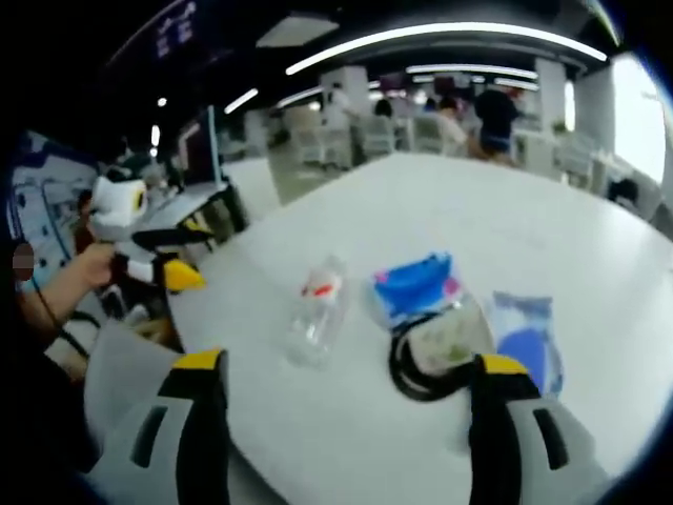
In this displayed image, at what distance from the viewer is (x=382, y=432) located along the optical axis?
0.573ft

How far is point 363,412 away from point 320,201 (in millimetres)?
594

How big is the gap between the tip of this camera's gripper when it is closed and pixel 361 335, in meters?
0.162

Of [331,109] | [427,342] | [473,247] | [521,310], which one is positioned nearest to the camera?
[427,342]

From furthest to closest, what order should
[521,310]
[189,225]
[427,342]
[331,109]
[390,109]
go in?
[331,109]
[390,109]
[189,225]
[521,310]
[427,342]

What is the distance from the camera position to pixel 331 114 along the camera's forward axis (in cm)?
283.6

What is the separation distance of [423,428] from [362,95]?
548.3cm

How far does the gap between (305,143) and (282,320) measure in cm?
304.9

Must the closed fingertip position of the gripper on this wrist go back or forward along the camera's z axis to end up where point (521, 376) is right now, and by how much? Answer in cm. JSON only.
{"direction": "back", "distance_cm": 6.2}

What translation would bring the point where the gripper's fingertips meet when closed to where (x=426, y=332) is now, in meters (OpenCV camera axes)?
(0.068, 0.021, 0.076)

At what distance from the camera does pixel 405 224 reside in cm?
48.0

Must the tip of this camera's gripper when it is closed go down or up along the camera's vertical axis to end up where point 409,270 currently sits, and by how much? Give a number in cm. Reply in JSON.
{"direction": "up", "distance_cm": 3.2}

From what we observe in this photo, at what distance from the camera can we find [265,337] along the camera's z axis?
0.302 m

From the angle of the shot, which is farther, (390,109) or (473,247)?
(390,109)

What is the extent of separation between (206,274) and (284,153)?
15.875 ft

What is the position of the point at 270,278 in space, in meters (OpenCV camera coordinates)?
(-0.145, 0.042, 0.413)

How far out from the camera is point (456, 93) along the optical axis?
7.052ft

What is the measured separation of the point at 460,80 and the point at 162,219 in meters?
3.413

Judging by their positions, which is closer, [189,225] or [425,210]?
[189,225]

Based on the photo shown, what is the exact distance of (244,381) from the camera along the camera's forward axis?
244 mm

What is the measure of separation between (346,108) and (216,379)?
3514 mm

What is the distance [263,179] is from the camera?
187.3 centimetres

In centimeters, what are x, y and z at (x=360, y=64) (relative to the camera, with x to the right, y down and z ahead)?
(31.6, -433.0, 366.0)

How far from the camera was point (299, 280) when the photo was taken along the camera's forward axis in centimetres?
39.3

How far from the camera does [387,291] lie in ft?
0.971

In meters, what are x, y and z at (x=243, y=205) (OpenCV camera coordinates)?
(-0.926, -0.459, 1.835)
